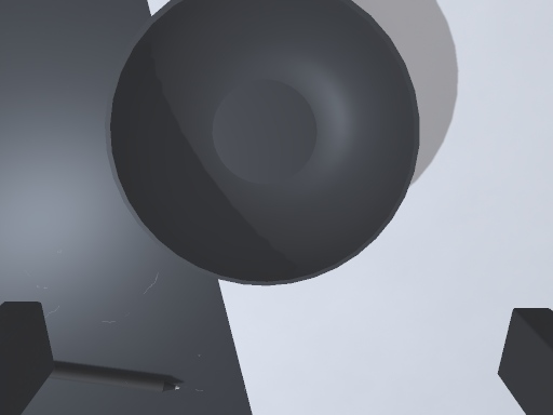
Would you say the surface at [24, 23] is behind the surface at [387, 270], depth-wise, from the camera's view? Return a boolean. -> false
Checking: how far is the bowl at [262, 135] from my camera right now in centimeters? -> approximately 28.5 cm
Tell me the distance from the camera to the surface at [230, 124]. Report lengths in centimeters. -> approximately 28.2 cm
